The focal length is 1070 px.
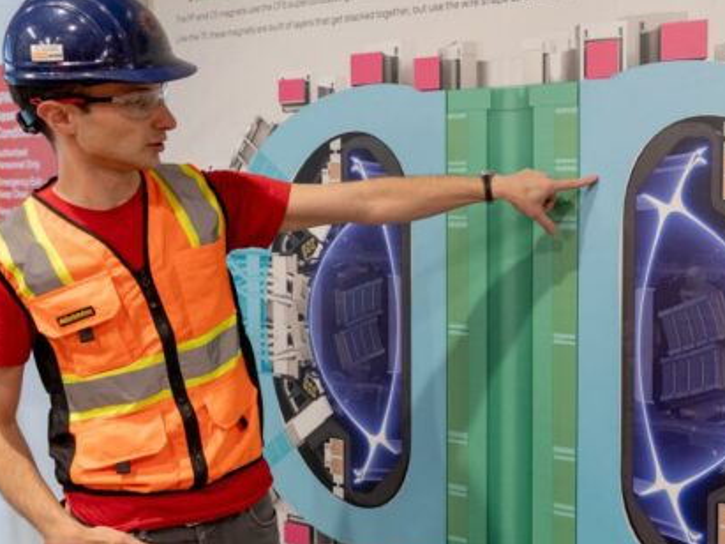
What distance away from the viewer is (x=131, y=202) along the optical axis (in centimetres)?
164

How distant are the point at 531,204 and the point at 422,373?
0.42 metres

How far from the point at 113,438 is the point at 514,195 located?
2.31ft

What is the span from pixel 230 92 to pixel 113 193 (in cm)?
68

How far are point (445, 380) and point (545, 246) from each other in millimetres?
321

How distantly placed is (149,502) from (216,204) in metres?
0.46

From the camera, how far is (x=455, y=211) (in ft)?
6.08

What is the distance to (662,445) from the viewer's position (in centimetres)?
162

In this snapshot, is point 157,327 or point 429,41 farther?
point 429,41

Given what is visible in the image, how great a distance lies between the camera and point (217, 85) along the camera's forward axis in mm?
2275

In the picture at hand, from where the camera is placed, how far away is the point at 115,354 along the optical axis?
1585mm

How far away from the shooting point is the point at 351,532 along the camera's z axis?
6.78 ft

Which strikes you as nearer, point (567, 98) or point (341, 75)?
point (567, 98)

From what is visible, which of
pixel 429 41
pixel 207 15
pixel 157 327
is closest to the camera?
pixel 157 327

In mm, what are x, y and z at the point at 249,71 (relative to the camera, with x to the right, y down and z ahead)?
(-228, -406, 2207)

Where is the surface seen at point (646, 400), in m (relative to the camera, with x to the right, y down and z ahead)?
(0.44, 0.20, 1.63)

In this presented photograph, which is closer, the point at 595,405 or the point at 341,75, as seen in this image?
the point at 595,405

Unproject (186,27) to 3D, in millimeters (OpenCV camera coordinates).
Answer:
(-375, -521, 2333)

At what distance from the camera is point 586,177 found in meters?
1.66

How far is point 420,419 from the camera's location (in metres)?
1.93

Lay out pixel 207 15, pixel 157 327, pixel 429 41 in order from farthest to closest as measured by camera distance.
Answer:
1. pixel 207 15
2. pixel 429 41
3. pixel 157 327

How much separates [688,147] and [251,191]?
2.26 ft

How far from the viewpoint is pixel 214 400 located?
1619mm
